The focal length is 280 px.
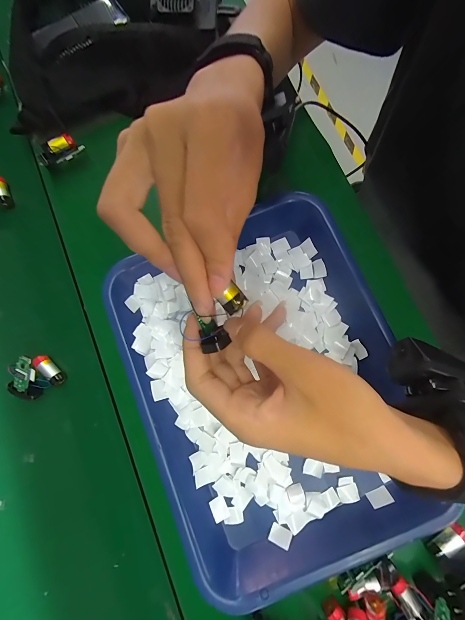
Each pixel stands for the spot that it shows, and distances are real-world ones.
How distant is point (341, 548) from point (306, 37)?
49.2 centimetres

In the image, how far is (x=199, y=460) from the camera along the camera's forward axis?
275 mm

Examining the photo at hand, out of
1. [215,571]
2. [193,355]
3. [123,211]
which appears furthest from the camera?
[215,571]

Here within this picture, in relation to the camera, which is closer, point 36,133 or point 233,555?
point 233,555

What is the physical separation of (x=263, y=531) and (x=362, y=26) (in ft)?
1.583

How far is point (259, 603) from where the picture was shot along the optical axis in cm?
23.2

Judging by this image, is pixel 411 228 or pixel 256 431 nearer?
pixel 256 431

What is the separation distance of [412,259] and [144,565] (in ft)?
1.411

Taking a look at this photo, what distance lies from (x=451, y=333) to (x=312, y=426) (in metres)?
0.280

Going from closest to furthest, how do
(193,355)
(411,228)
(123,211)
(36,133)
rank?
1. (123,211)
2. (193,355)
3. (411,228)
4. (36,133)

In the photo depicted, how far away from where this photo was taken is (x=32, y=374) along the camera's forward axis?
28.1cm

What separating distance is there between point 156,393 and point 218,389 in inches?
5.20

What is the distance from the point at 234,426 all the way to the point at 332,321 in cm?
18.4

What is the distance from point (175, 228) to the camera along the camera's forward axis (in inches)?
5.32

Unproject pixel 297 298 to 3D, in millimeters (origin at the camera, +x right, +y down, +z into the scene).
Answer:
(71, -13, 302)

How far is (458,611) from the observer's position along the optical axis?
22.9cm

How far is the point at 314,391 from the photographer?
142mm

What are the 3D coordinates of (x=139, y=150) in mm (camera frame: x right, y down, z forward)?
(-45, -77, 134)

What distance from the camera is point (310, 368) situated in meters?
0.147

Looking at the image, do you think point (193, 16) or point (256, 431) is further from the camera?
point (193, 16)

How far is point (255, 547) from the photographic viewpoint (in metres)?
0.263

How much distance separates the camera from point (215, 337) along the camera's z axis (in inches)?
7.02

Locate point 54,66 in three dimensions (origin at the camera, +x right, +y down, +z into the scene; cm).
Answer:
(-20.0, -27.4, 31.1)
